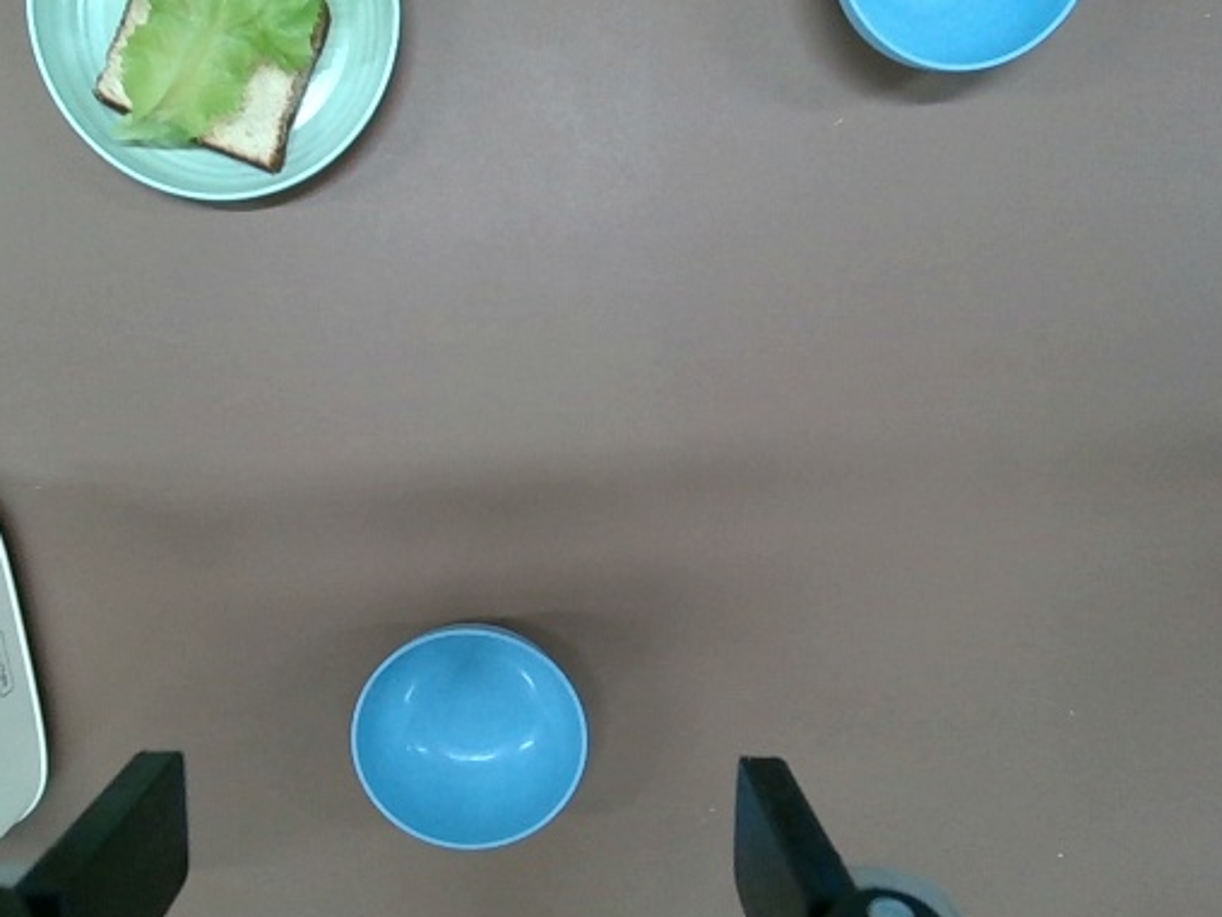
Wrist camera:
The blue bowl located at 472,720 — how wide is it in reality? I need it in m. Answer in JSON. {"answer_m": 0.132}
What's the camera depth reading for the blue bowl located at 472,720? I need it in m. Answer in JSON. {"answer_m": 0.573}
